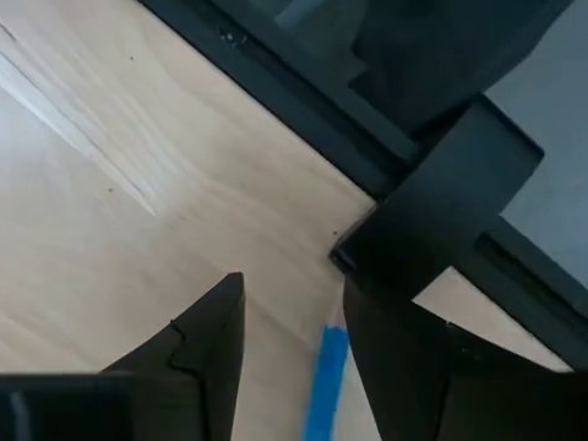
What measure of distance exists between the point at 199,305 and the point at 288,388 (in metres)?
0.059

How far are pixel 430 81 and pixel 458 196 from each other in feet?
0.122

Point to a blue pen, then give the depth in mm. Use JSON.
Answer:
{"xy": [330, 375], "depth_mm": 125}

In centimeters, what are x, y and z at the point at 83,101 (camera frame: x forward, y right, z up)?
(11.8, -6.5, 3.7)

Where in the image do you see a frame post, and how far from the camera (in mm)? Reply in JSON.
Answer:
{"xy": [442, 210], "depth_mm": 116}

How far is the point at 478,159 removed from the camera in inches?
4.61

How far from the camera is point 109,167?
0.119 m

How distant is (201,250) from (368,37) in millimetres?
83

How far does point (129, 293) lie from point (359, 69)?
0.328 feet

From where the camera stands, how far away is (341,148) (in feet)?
0.402

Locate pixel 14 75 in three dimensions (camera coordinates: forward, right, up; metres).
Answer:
(0.117, -0.088, 0.046)

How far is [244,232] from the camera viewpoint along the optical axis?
12.2 centimetres

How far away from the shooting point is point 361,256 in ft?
0.385

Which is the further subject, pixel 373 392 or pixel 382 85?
pixel 382 85

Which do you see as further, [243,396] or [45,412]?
[243,396]

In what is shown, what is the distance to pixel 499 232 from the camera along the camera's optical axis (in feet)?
0.405

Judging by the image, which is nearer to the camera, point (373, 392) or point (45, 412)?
point (45, 412)

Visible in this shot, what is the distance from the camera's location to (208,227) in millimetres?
121

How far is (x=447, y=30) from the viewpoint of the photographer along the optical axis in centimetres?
12.7
